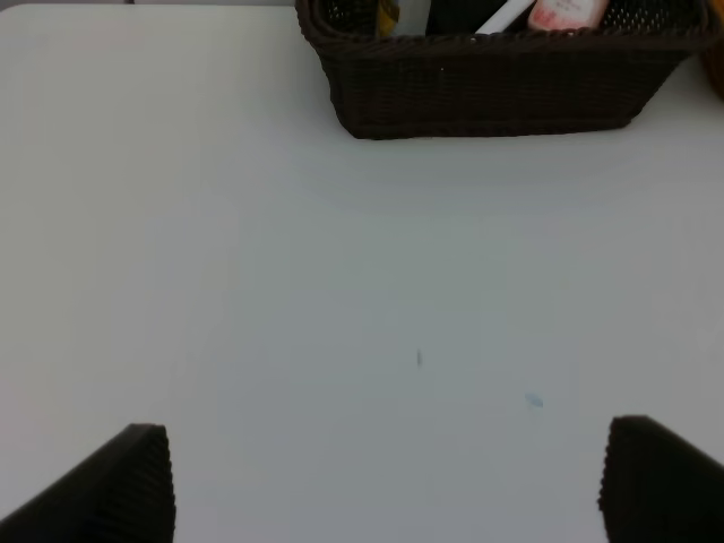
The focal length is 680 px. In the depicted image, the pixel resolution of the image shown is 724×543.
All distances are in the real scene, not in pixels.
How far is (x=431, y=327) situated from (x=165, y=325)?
0.162 m

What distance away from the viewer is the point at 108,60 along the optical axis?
1.862 feet

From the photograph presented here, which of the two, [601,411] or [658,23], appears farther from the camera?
[658,23]

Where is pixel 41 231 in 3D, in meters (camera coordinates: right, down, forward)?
(-0.214, -0.029, 0.455)

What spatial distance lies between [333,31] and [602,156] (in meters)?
0.231

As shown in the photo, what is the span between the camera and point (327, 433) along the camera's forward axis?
0.379m

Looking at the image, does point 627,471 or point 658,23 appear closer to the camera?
point 627,471

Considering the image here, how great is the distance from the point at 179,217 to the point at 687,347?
336 millimetres

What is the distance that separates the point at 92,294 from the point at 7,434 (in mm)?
96

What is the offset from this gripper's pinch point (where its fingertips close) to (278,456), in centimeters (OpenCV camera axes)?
(-5.1, 6.7, 24.6)

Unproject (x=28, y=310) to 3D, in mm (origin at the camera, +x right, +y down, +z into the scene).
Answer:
(-204, 21, 417)

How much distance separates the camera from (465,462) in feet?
1.221

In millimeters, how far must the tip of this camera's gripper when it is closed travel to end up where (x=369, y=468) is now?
255

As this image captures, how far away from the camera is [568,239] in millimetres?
473

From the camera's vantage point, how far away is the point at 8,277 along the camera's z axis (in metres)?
0.431

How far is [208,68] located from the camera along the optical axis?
0.568 m

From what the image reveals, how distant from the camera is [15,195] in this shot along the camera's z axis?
47.2 cm

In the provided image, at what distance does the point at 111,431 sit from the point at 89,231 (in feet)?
0.486

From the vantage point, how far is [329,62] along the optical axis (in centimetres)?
43.7

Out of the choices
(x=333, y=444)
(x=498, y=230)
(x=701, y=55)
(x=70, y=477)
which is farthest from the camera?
(x=701, y=55)

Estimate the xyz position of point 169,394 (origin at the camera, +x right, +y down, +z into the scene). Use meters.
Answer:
(-0.112, 0.067, 0.388)

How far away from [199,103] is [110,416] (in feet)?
0.880

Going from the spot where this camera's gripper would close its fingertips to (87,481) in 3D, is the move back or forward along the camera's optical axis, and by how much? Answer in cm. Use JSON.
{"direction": "back", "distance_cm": 2.7}

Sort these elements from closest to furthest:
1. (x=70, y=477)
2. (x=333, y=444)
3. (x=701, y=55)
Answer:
(x=70, y=477)
(x=333, y=444)
(x=701, y=55)

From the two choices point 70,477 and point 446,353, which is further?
point 446,353

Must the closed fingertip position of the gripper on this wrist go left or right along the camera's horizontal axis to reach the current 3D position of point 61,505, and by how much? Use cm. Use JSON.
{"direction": "left", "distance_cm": 4.4}

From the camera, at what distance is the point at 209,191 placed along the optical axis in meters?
0.484
